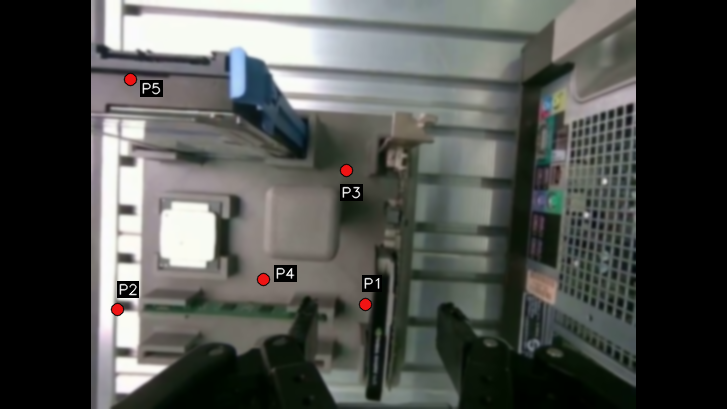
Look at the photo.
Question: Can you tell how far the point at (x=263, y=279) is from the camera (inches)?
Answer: Its depth is about 10.6in.

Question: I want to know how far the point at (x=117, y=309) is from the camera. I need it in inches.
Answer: It's 10.8in away.

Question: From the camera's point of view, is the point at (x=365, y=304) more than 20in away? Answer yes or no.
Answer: no

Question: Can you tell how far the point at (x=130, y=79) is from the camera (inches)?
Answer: Roughly 4.6in from the viewpoint.

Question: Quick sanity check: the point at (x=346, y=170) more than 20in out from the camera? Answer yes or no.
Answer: no

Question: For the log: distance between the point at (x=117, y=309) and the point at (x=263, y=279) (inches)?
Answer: About 5.0in apart.

